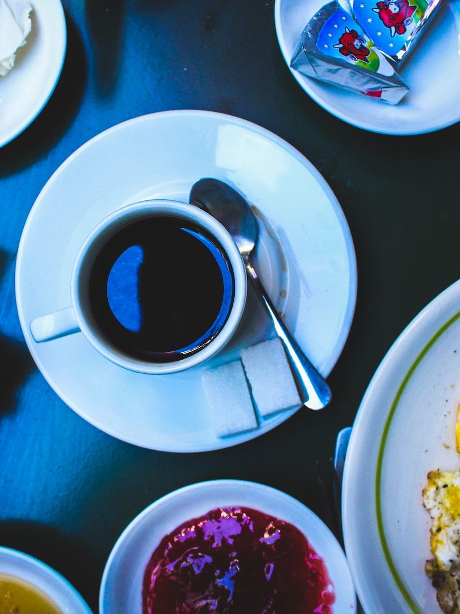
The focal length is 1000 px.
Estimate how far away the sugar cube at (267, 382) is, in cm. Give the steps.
Edge pixels: (258, 343), (281, 411)
Actual size across the line of sight ≈ 3.3 cm
Size in the image = √((281 − 258)² + (411 − 343)²) = 72 px
Depth = focal length × actual size ÷ size in the image = 1000 × 3.3 ÷ 72 = 45.8 cm
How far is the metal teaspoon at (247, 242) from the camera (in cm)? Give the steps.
Edge pixels: (203, 177), (329, 400)
Actual size across the line of sight ≈ 11.9 cm
Size in the image = √((329 − 203)² + (400 − 177)²) = 256 px
Depth = focal length × actual size ÷ size in the image = 1000 × 11.9 ÷ 256 = 46.5 cm
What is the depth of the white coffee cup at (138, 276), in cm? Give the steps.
Edge pixels: (31, 321), (240, 321)
Actual size across the line of sight ≈ 9.1 cm
Size in the image = 240 − 31 = 209 px
Depth = focal length × actual size ÷ size in the image = 1000 × 9.1 ÷ 209 = 43.5 cm
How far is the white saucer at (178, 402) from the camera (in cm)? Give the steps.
Edge pixels: (184, 110), (184, 453)
Actual size across the line of sight ≈ 16.0 cm
Size in the image = 453 − 110 = 343 px
Depth = focal length × actual size ÷ size in the image = 1000 × 16.0 ÷ 343 = 46.6 cm
